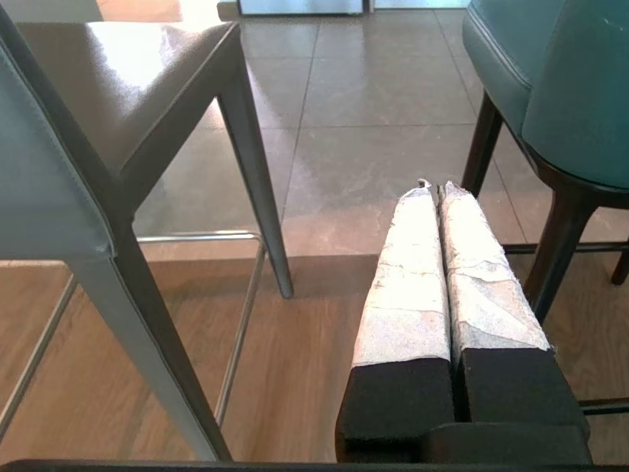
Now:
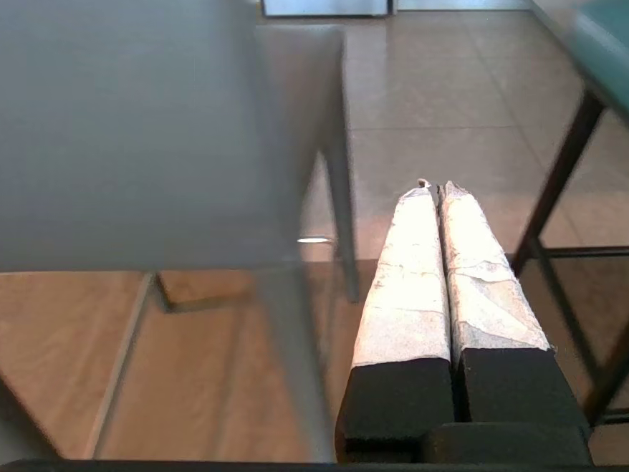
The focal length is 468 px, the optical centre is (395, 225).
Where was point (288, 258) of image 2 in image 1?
[101, 248]
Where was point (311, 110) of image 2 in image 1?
[161, 105]
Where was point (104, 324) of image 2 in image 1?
[41, 318]
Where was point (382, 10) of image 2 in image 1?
[357, 8]
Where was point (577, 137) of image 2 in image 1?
[485, 134]
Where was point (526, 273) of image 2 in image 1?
hidden
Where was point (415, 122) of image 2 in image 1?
[376, 120]
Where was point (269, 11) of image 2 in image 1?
[244, 10]
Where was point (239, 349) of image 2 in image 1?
hidden
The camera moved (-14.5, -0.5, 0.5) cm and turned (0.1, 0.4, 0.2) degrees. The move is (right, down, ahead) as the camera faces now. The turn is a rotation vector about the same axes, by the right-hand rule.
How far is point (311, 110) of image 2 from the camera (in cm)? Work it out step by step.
Same point in image 1: (161, 105)
Lens distortion: small
Without the rotation = (161, 105) rotated by (-0.1, -0.4, -0.2) degrees = (157, 106)
Parallax in x = 157 - 311 = -154 px
Pixels from centre = 157 - 395 = -238 px
Depth = (focal length × move right - pixels from centre × move ahead) / parallax = (468 × (-14.5) - (-238) × 0.5) / (-154) = (-6786 - (-119)) / (-154) = -6667 / (-154) = 43.3 cm
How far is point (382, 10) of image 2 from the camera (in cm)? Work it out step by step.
Same point in image 1: (357, 8)
Lens distortion: small
Without the rotation = (357, 8) rotated by (-0.1, -0.4, -0.2) degrees = (353, 9)
Parallax in x = 353 - 382 = -29 px
Pixels from centre = 353 - 395 = -42 px
Depth = (focal length × move right - pixels from centre × move ahead) / parallax = (468 × (-14.5) - (-42) × 0.5) / (-29) = (-6786 - (-21)) / (-29) = -6765 / (-29) = 233.3 cm
